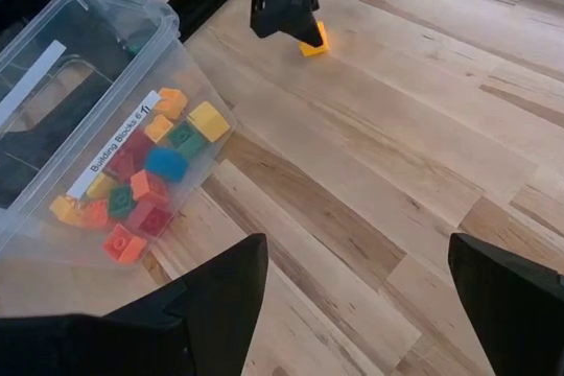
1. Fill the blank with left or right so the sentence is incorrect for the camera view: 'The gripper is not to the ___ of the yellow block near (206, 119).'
Right
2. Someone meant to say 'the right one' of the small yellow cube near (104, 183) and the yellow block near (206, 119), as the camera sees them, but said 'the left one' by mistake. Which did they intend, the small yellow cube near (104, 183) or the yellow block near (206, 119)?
The yellow block
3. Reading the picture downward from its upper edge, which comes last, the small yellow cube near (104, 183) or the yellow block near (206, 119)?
The small yellow cube
